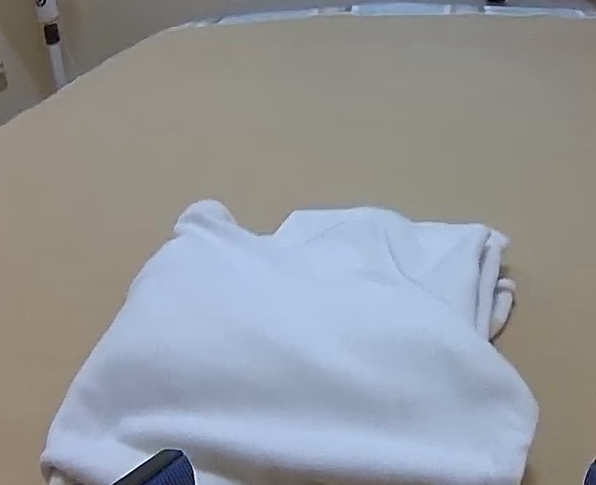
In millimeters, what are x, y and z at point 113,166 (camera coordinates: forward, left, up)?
(816, 229, 95)

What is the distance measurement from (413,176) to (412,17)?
886 mm

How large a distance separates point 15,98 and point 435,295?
7.224ft

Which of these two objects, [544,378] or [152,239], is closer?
[544,378]

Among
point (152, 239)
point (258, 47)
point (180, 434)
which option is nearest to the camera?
point (180, 434)

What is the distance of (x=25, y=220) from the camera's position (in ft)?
2.321

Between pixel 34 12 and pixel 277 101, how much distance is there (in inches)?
61.97

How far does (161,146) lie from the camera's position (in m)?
0.851

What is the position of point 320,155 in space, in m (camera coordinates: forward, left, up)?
(0.763, -0.024, 0.098)

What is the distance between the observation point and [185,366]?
1.158 feet

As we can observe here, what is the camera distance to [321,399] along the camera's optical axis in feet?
1.075

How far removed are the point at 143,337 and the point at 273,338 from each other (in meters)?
0.076

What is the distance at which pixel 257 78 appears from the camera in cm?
108.9

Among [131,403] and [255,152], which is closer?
[131,403]

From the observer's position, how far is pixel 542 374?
39.8cm

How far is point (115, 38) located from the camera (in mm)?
2235

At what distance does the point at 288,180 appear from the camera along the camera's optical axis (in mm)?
708

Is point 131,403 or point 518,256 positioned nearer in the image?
point 131,403

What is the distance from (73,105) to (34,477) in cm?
85.8

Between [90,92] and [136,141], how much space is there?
1.179 feet

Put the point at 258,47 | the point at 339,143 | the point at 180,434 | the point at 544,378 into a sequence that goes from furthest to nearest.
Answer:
the point at 258,47
the point at 339,143
the point at 544,378
the point at 180,434

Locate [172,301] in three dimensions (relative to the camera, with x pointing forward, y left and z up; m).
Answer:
(0.399, 0.075, -0.034)

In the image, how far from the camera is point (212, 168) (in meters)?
0.762
